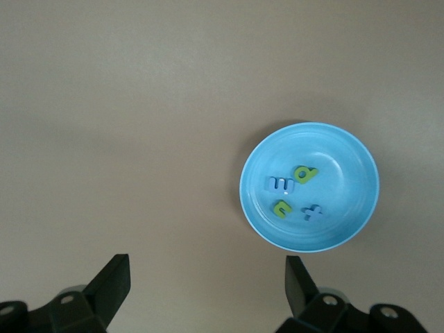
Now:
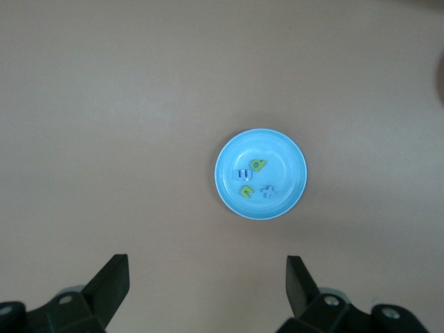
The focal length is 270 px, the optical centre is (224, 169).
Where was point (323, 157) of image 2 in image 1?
[405, 175]
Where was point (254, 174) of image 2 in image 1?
[297, 187]
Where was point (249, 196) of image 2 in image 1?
[284, 216]
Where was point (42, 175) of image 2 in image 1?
[8, 149]
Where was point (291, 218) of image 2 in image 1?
[339, 252]
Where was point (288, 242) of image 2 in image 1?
[328, 282]
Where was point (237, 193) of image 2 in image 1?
[268, 209]
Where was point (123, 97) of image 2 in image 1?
[120, 50]
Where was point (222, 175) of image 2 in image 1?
[250, 182]
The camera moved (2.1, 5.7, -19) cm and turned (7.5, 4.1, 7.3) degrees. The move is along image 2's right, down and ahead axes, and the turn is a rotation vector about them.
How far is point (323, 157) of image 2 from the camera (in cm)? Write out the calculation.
Same point in image 1: (405, 175)
Lens distortion: small
Without the rotation = (405, 175) rotated by (-7.5, -4.1, -7.3) degrees = (381, 188)
Parallax in x = 381 - 323 = 58 px
Pixels from centre = 381 - 224 = 157 px
Depth = (focal length · move right - pixels from centre · move ahead) / parallax = (270 · 2.1 - 157 · (-19)) / 58 = (567 - (-2983)) / 58 = 3550 / 58 = 61.2 cm
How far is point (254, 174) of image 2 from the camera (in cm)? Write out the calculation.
Same point in image 1: (297, 187)
Lens distortion: small
Without the rotation = (297, 187) rotated by (-7.5, -4.1, -7.3) degrees = (282, 214)
Parallax in y = 214 - 174 = 40 px
Pixels from centre = 214 - 169 = 45 px
Depth = (focal length · move down - pixels from centre · move ahead) / parallax = (270 · 5.7 - 45 · (-19)) / 40 = (1539 - (-855)) / 40 = 2394 / 40 = 59.9 cm
